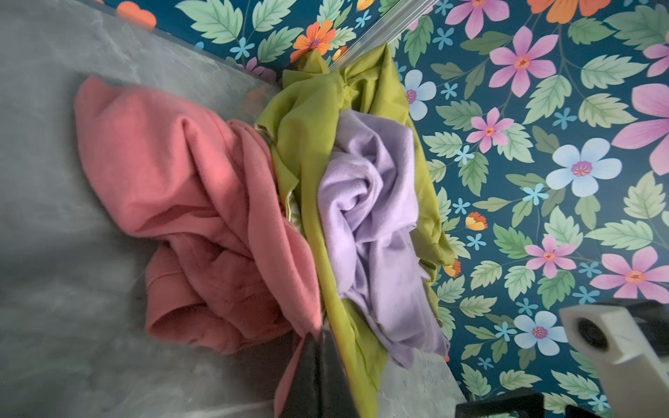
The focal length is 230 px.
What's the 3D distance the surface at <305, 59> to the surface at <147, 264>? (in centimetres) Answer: It's about 39 centimetres.
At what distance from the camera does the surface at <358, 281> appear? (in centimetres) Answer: Close to 18 centimetres.
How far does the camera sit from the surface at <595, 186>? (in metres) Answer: The surface at <595, 186> sits about 0.38 metres away.
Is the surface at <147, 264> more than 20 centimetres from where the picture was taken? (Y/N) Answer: N
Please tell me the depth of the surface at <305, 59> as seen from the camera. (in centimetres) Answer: Somewhere near 40 centimetres.
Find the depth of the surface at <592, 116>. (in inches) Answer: Somewhere near 14 inches.
